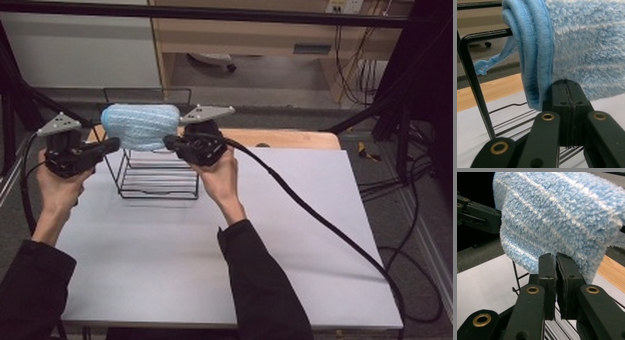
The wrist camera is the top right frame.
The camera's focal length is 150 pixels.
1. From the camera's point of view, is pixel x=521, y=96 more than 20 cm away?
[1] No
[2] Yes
2
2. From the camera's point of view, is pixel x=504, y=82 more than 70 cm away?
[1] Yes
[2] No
2
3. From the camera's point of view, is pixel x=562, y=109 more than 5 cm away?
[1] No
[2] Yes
2
